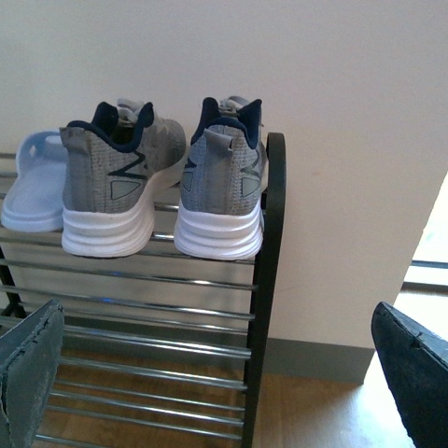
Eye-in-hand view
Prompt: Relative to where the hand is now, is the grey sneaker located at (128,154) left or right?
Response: left

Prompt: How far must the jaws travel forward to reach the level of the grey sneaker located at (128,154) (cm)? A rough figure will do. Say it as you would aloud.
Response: twenty-four centimetres

